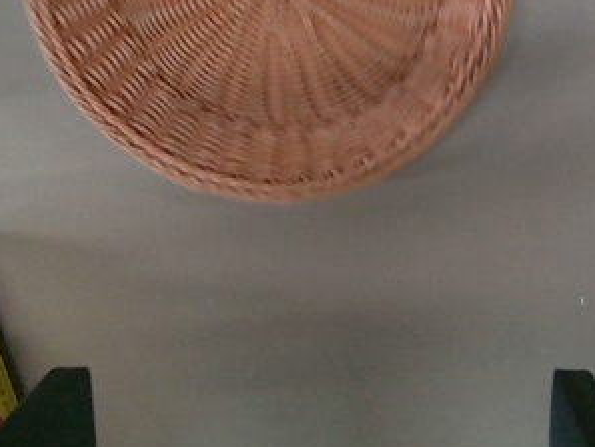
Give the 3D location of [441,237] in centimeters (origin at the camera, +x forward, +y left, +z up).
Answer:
(55.3, -10.3, -1.0)

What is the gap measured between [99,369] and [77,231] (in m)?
0.12

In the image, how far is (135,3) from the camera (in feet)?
1.68

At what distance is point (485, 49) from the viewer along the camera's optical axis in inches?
17.17

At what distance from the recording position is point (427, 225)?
0.55 m

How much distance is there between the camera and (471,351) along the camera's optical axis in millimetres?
586

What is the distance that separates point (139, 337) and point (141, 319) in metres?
0.02

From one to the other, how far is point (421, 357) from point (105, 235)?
0.25 m

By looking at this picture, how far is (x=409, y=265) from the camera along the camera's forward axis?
1.858 ft

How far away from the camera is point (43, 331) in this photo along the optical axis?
0.65 m

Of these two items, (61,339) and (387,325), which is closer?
(387,325)

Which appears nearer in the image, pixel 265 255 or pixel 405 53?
pixel 405 53

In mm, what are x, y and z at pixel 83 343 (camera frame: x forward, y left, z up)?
(644, 165, -92)

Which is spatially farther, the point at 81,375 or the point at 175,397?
the point at 175,397

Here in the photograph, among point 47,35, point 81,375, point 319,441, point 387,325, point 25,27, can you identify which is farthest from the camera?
point 319,441

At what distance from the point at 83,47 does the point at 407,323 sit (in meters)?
0.30

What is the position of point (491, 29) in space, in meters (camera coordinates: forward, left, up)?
(0.432, -0.112, 0.112)

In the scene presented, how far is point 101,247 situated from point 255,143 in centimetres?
16.1

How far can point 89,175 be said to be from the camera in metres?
0.58

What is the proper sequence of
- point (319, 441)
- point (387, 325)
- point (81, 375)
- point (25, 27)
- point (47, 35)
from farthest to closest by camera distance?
point (319, 441) > point (387, 325) > point (25, 27) > point (47, 35) > point (81, 375)

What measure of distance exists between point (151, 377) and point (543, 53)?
0.39 m

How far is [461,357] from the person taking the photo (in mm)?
590

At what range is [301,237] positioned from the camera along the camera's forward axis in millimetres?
572
